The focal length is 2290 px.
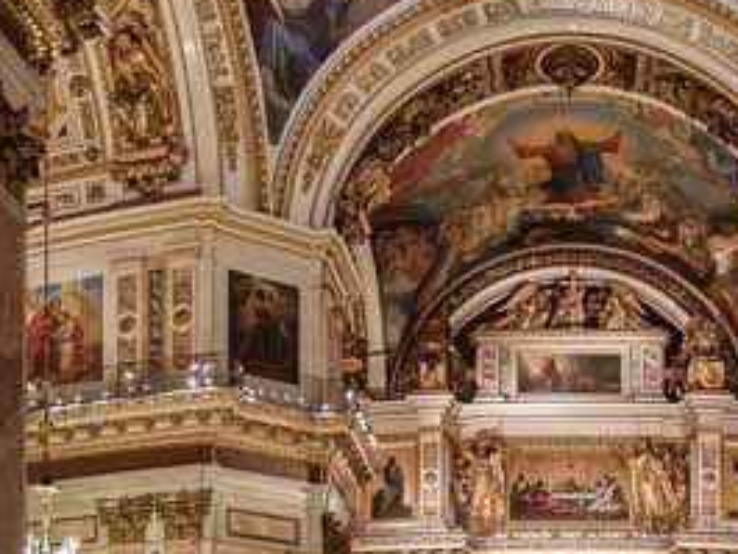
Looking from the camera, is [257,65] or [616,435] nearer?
[257,65]

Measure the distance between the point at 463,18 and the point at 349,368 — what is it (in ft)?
23.8

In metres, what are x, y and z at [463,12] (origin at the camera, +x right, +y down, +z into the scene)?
(1.36, -3.80, 33.30)

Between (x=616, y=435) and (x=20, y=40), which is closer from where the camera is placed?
(x=20, y=40)

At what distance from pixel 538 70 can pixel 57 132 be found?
786 centimetres

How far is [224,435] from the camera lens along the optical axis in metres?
29.9

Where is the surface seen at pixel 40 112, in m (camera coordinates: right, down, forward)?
(-2.71, -1.36, 18.92)

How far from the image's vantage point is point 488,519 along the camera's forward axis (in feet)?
147

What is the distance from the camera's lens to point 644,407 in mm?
44876

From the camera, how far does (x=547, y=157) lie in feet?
128

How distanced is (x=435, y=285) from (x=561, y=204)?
3.08 meters

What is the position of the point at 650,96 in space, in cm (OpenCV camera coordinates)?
(424, -272, 3501)

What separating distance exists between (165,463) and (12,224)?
40.8 feet

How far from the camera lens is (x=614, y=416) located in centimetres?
4500

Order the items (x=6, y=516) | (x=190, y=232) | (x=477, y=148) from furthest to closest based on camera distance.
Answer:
(x=477, y=148) > (x=190, y=232) > (x=6, y=516)

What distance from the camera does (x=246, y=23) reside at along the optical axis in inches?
1210

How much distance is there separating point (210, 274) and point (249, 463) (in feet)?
8.42

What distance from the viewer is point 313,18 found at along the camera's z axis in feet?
105

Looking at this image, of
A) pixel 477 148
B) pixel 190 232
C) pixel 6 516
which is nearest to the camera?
pixel 6 516

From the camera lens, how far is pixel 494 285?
44868 mm

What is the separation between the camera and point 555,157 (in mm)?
39159

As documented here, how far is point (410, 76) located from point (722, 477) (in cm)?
1471

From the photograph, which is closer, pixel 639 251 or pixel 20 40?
pixel 20 40
